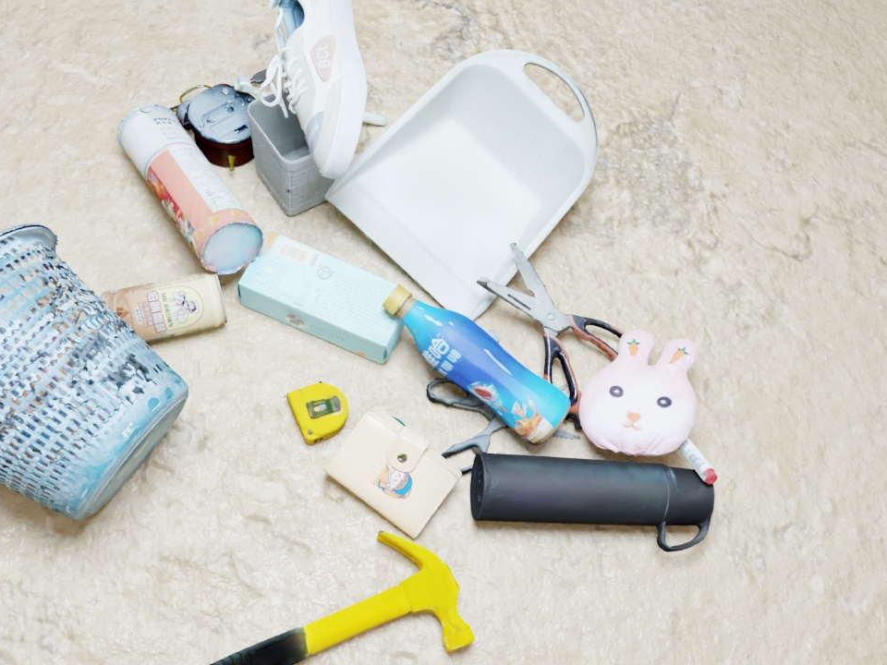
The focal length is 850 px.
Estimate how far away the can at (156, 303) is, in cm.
86.7
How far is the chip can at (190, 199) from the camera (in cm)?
90.2
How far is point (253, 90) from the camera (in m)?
1.00
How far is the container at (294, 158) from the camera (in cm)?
95.0
